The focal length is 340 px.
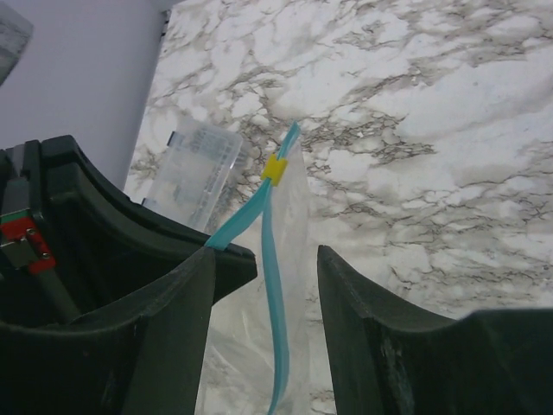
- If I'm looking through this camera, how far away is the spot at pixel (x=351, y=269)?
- Approximately 109 mm
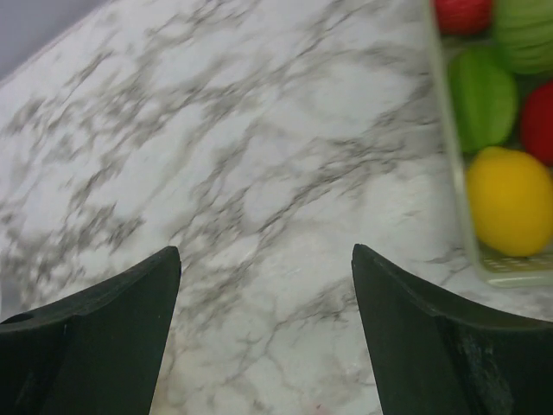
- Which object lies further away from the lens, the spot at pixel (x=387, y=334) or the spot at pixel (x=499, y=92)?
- The spot at pixel (x=499, y=92)
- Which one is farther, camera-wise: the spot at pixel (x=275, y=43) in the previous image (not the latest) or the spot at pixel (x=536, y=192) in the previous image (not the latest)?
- The spot at pixel (x=275, y=43) in the previous image (not the latest)
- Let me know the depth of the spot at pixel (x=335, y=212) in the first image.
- Approximately 409 mm
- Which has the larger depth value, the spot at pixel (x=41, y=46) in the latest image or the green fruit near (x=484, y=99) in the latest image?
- The spot at pixel (x=41, y=46) in the latest image
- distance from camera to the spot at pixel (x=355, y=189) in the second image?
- Approximately 354 mm
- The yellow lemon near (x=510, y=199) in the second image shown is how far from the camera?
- Approximately 250 mm
